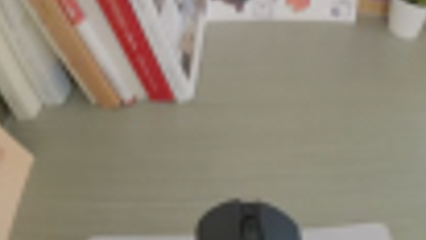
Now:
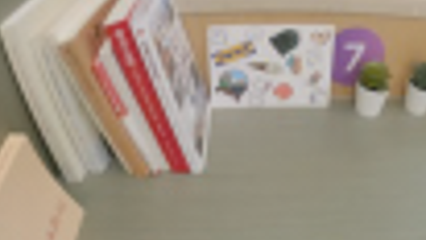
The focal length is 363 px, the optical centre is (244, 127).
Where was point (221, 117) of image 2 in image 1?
[217, 32]
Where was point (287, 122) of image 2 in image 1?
[303, 38]
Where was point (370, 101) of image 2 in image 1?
[407, 17]
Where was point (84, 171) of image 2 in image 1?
[38, 105]
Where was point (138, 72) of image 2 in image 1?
out of view
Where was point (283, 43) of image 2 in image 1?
out of view
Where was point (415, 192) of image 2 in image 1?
out of view
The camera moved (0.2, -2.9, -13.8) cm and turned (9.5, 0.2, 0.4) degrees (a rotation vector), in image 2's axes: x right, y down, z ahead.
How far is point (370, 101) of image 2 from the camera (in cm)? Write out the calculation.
Same point in image 1: (407, 17)
Lens distortion: too large to triangulate
Depth ≈ 59.0 cm
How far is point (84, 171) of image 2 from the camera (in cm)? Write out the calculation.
Same point in image 1: (38, 105)
Lens distortion: too large to triangulate
Depth ≈ 51.2 cm
